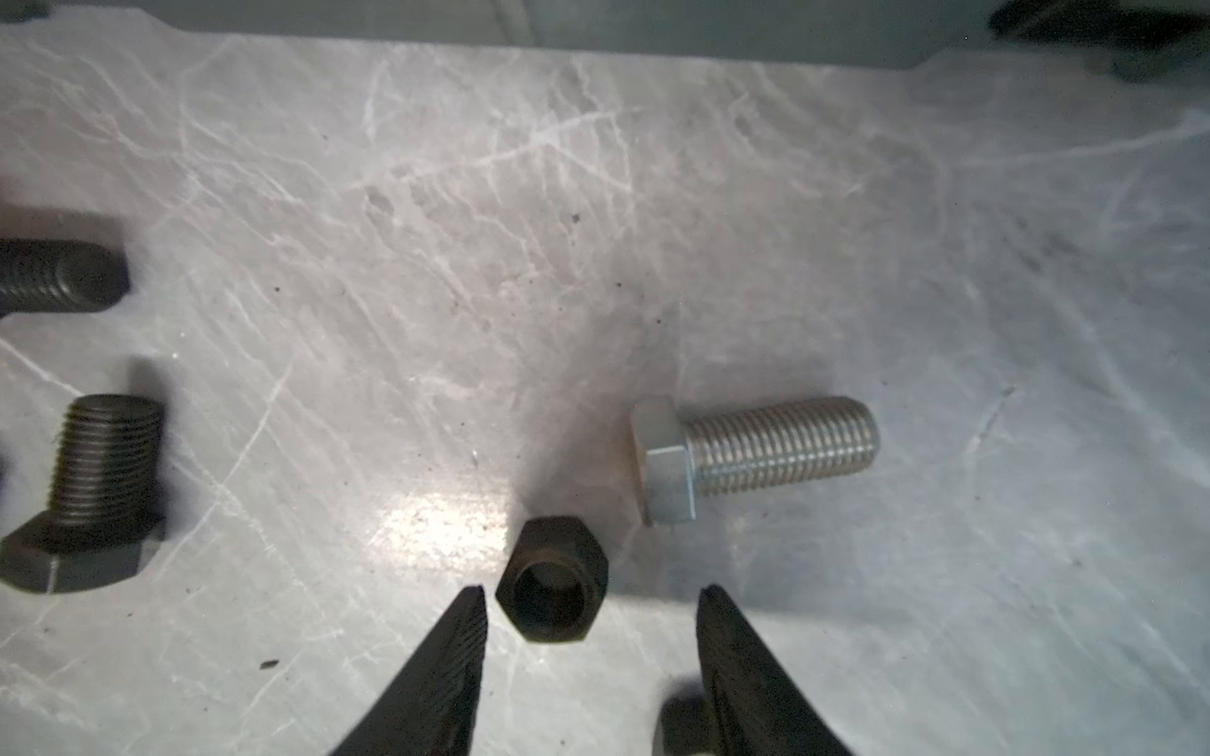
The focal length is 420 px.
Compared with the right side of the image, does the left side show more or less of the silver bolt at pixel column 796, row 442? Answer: less
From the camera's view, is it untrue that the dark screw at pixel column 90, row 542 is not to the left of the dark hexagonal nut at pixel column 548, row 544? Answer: yes
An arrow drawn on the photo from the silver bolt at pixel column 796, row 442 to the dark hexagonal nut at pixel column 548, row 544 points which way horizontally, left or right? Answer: left
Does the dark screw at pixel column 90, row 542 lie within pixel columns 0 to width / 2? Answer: yes
